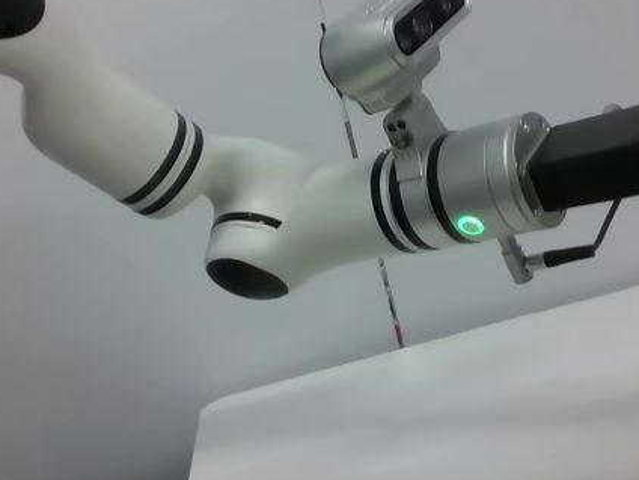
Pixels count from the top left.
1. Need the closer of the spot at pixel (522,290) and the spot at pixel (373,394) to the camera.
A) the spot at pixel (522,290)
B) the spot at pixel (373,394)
B
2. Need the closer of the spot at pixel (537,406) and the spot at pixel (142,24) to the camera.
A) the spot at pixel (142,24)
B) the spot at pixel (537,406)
B
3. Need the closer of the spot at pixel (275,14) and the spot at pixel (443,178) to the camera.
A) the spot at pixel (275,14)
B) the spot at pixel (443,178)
B
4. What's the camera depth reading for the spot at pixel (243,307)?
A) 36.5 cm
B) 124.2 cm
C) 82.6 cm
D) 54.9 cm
C
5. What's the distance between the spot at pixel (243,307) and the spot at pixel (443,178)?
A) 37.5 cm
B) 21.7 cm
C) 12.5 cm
A
